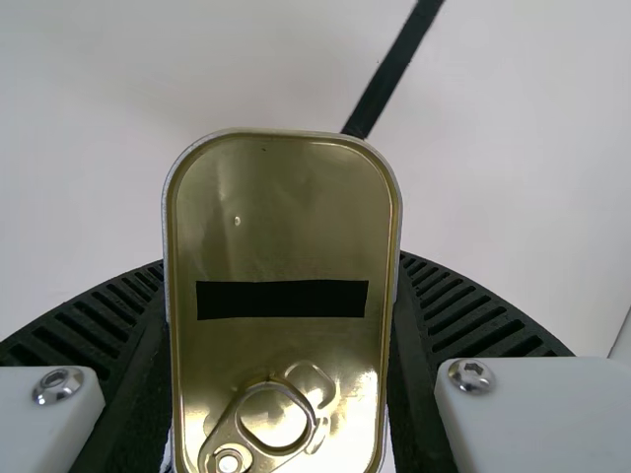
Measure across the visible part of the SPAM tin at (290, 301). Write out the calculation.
Physical size ≈ 5.5 cm
Opposite edges: (166, 301), (394, 301)
Size in the image = 394 − 166 = 228 px
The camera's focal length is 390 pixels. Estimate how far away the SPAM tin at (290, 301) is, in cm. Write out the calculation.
Distance = focal length × physical size ÷ size in the image = 390 × 5.5 ÷ 228 = 9.4 cm
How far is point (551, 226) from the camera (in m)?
0.334
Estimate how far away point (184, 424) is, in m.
0.093
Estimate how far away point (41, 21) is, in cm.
22.9
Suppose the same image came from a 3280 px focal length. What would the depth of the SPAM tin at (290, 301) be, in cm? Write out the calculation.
Distance = focal length × physical size ÷ size in the image = 3280 × 5.5 ÷ 228 = 79.1 cm
